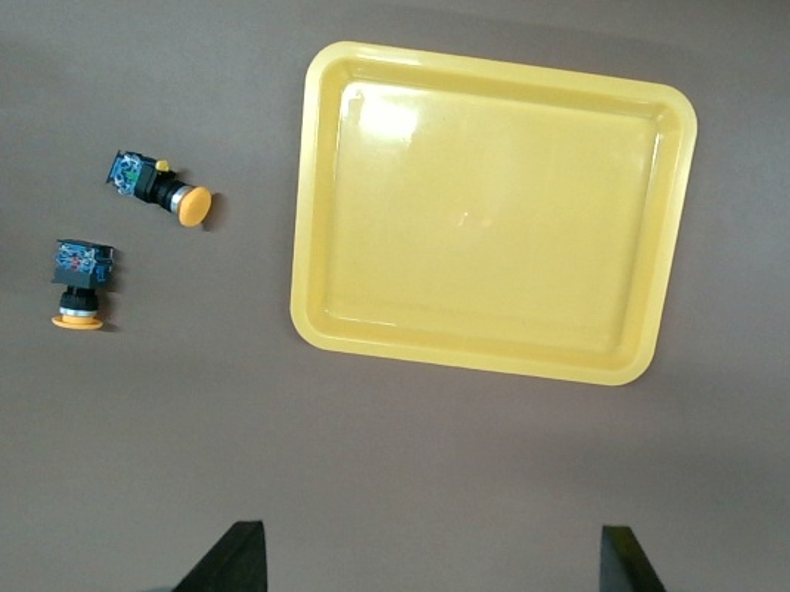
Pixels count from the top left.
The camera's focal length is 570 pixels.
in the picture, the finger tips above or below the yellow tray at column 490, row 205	below
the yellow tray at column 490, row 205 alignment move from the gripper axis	right: 0.028 metres, up: 0.131 metres
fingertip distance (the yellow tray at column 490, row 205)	0.399 metres
